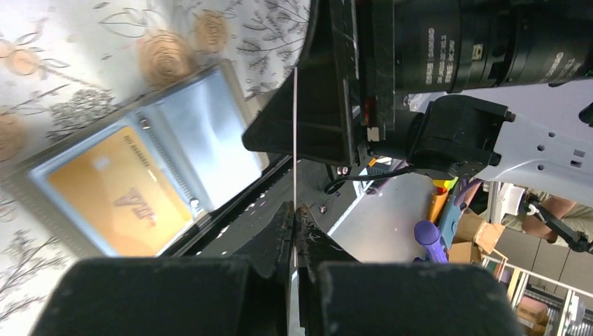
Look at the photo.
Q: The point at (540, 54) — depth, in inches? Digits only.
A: 5.8
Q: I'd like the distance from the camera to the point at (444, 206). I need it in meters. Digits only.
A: 0.671
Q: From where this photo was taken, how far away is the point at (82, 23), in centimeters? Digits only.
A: 17.0
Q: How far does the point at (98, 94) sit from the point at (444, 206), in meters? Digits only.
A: 0.677
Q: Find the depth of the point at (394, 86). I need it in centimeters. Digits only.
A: 16.3
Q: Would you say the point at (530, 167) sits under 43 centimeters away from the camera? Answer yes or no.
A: Yes
